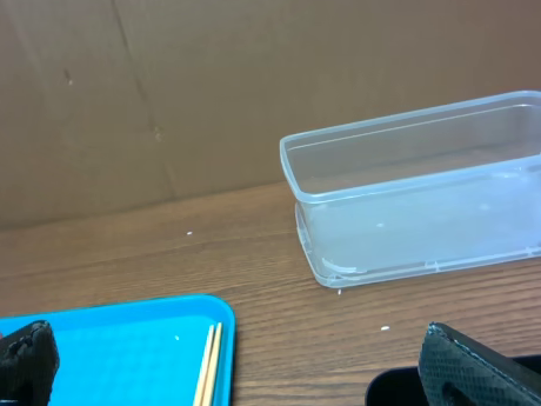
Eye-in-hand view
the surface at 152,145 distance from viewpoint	59.5 cm.
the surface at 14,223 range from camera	65.3 cm.
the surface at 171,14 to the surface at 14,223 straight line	46.4 cm.
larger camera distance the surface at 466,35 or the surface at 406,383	The surface at 466,35.
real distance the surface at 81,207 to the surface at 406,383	58.7 cm.
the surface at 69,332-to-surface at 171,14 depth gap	13.3 cm.
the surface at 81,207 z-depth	64.3 cm.
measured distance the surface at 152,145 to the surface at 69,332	31.5 cm.
